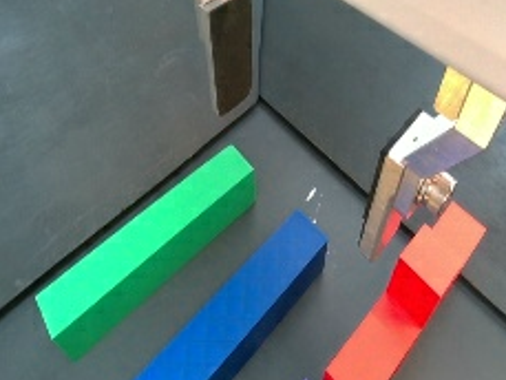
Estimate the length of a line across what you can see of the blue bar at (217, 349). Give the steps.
Actual size ≈ 4.9 cm
Edge pixels: (189, 326), (240, 368)
Size in the image = √((240 - 189)² + (368 - 326)²) = 66 px
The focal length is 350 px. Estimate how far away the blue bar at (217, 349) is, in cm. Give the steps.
Distance = focal length · actual size / size in the image = 350 · 4.9 / 66 = 26.0 cm
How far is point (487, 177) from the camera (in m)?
0.31
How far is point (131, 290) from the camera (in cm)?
29.4
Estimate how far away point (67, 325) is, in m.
0.26
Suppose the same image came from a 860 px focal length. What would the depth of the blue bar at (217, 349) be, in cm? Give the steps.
Distance = focal length · actual size / size in the image = 860 · 4.9 / 66 = 63.8 cm
